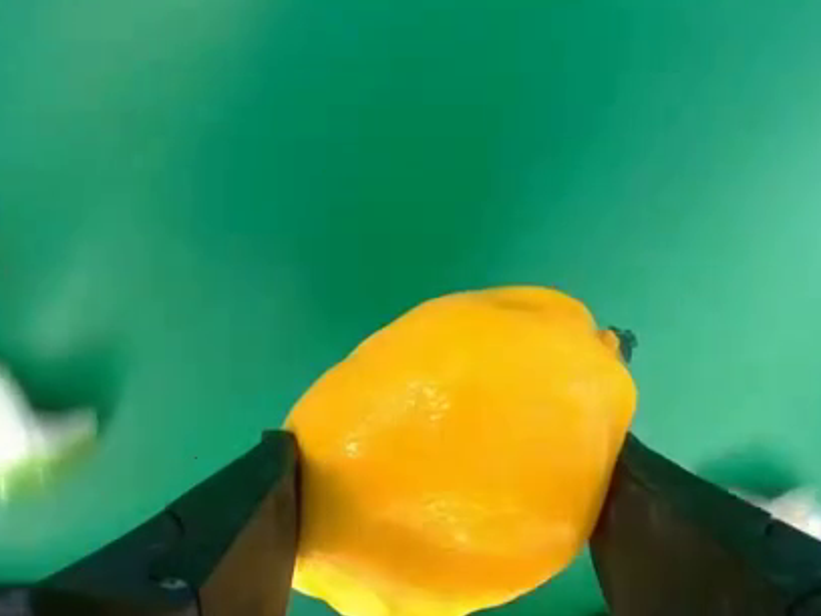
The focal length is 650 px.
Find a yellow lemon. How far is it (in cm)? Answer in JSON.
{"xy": [459, 455], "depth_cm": 8.7}
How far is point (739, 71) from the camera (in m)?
0.13
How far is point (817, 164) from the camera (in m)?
0.14
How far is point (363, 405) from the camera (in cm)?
9.0
